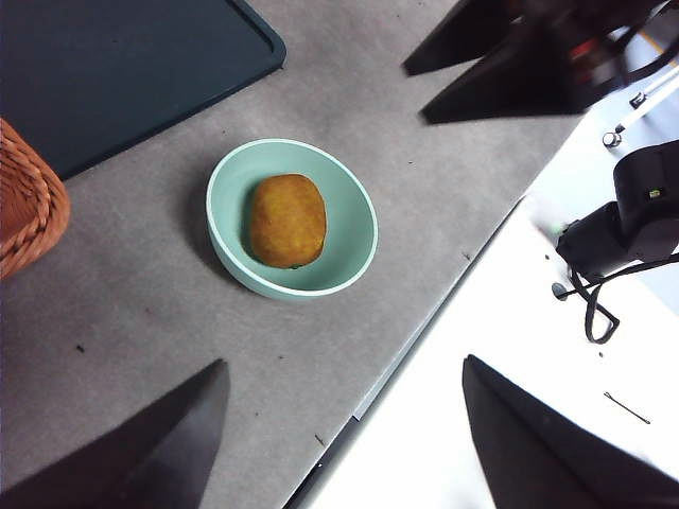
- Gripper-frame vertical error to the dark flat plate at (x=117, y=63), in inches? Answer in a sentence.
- Seen from the wrist camera, the dark flat plate at (x=117, y=63) sits off the gripper axis vertically, at 3.1 inches up.
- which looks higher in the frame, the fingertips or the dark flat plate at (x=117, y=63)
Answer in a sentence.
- The dark flat plate at (x=117, y=63) is higher in the frame.
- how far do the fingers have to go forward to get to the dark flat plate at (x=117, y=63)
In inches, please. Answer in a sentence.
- Along where the gripper points, the separation between its tips and the dark flat plate at (x=117, y=63) is 11.7 inches.
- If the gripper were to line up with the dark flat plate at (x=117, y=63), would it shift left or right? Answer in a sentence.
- To reach the dark flat plate at (x=117, y=63), the hand has to go left.
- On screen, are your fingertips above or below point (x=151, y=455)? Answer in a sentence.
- The fingertips appear above point (x=151, y=455) in the picture.
